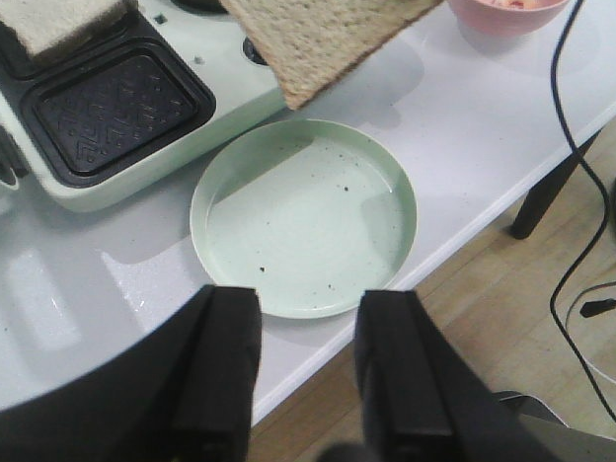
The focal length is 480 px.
Q: What's farther from the viewpoint: the spot at x=321, y=70 or the spot at x=513, y=339?
(a) the spot at x=513, y=339
(b) the spot at x=321, y=70
A: (a) the spot at x=513, y=339
Q: Check if the spot at x=124, y=332 is closer to camera than the spot at x=243, y=163.
(a) No
(b) Yes
A: (b) Yes
Q: If I'm looking through this camera, how far away is the spot at x=242, y=210?
(a) 23 centimetres
(b) 13 centimetres
(c) 41 centimetres
A: (c) 41 centimetres
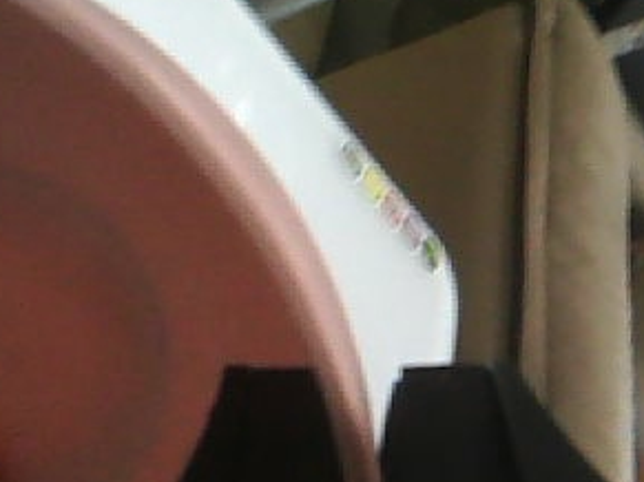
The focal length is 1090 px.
Q: What's farther from the viewpoint: the spot at x=12, y=80 or the spot at x=370, y=255?
(a) the spot at x=370, y=255
(b) the spot at x=12, y=80
A: (a) the spot at x=370, y=255
Q: Check if the spot at x=293, y=443 is closer to camera than the spot at x=52, y=233.
(a) Yes
(b) No
A: (a) Yes
Q: If I'm looking through this camera, how far away is the spot at x=60, y=268?
(a) 32 centimetres
(b) 16 centimetres
A: (b) 16 centimetres
